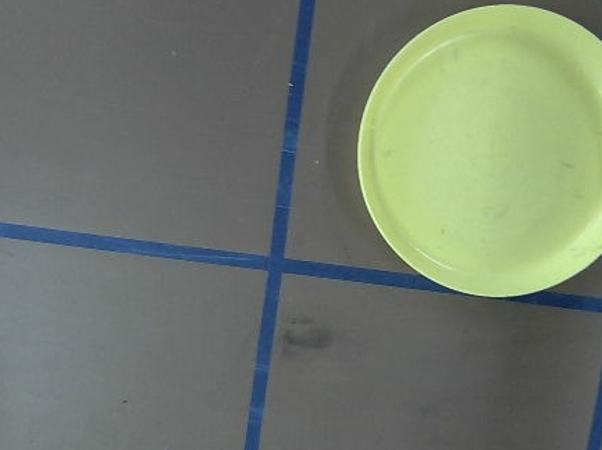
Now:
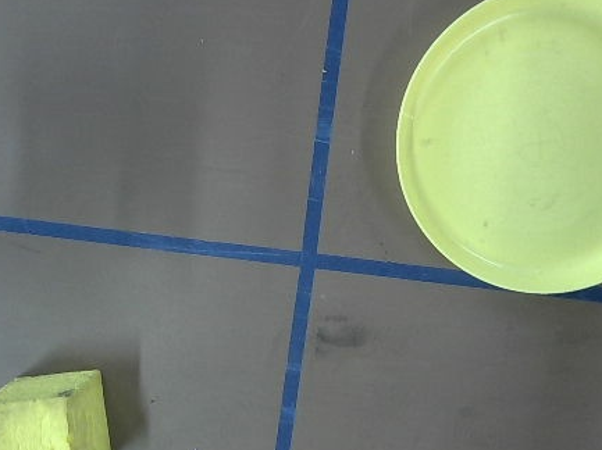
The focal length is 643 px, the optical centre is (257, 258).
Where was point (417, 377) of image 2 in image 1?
[379, 377]
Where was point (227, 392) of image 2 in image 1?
[197, 392]
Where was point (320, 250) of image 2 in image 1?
[287, 255]
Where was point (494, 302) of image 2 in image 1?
[451, 305]
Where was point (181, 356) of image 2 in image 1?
[152, 357]
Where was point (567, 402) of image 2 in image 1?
[521, 400]
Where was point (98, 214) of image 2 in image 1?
[72, 219]
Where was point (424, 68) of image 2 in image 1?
[384, 84]
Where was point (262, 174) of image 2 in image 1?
[231, 182]
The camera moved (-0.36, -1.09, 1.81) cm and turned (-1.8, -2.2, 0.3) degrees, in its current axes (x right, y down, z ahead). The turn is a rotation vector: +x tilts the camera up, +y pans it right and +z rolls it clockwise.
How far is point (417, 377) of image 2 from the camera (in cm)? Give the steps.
In image 1: (379, 377)
Lens distortion: small
Without the rotation = (379, 377) rotated by (1.8, 2.2, -0.3) degrees = (405, 356)
Disparity in y = 356 − 377 = -21 px
Pixels from centre = 356 − 258 = 98 px
Depth = (focal length × move down − pixels from centre × move ahead) / disparity = (643 × (-1.09) − 98 × 1.81) / (-21) = (-700.87 − 177.38) / (-21) = -878.25 / (-21) = 41.8 cm
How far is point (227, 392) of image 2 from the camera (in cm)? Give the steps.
In image 1: (197, 392)
Lens distortion: small
Without the rotation = (197, 392) rotated by (1.8, 2.2, -0.3) degrees = (223, 371)
Disparity in y = 371 − 392 = -21 px
Pixels from centre = 371 − 258 = 113 px
Depth = (focal length × move down − pixels from centre × move ahead) / disparity = (643 × (-1.09) − 113 × 1.81) / (-21) = (-700.87 − 204.53) / (-21) = -905.4 / (-21) = 43.1 cm
